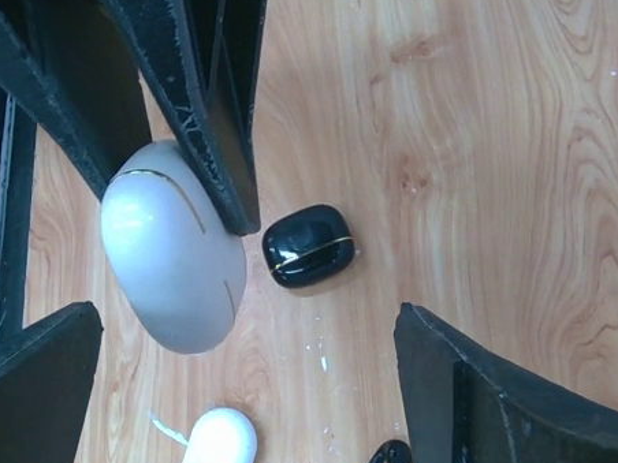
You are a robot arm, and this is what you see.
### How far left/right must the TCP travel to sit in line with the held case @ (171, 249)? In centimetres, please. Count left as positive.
1.5

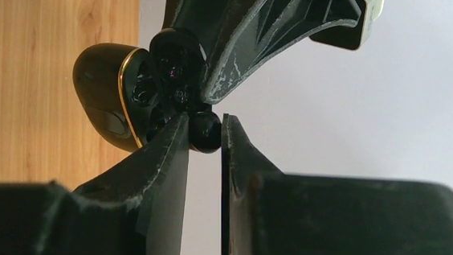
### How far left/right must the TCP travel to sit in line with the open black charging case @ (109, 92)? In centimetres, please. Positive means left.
3.2

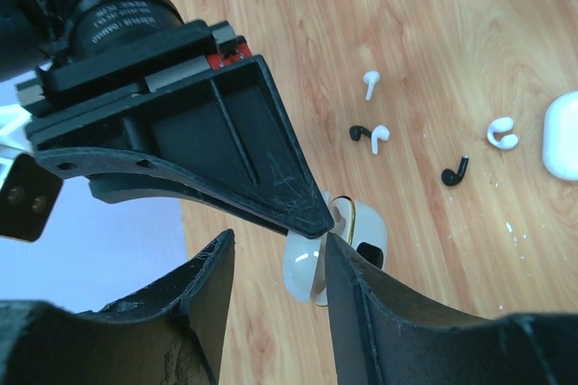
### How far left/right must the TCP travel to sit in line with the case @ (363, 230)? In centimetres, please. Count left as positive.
-3.8

